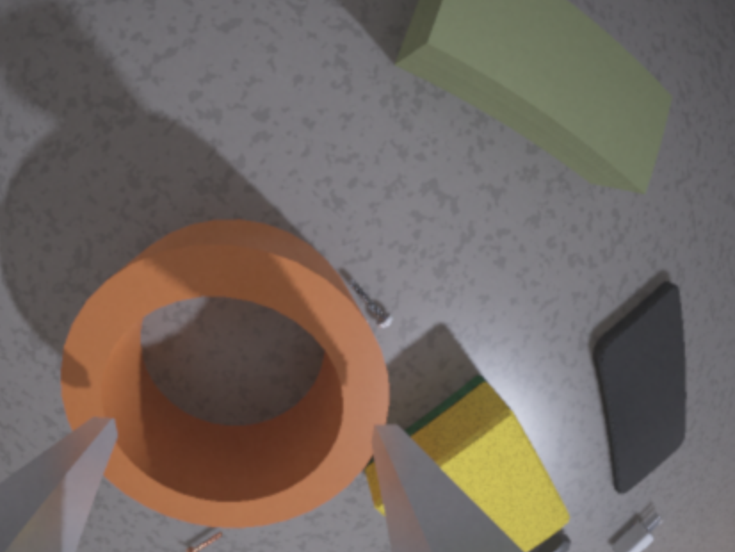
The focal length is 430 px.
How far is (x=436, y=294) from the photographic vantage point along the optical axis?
6.95 inches

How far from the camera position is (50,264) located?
137 mm

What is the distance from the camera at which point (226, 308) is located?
0.159 meters

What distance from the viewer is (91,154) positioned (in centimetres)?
13.1

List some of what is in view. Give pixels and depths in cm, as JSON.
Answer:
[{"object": "sponge", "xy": [488, 462], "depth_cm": 16.7}, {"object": "plug", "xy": [552, 551], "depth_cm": 24.2}, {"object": "block", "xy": [536, 66], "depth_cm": 12.5}, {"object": "phone", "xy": [643, 385], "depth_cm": 21.3}, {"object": "bolt", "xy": [372, 307], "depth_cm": 16.6}]

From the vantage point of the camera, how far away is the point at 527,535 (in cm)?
19.2

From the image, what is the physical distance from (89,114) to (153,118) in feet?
0.084

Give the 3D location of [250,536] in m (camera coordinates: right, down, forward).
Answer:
(-0.057, 0.140, 0.194)

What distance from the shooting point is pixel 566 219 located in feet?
0.596

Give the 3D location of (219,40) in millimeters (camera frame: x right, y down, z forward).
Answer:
(-47, -86, 132)

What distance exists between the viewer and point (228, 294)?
0.110 meters

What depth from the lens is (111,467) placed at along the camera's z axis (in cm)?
11.5

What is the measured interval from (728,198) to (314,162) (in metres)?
0.257
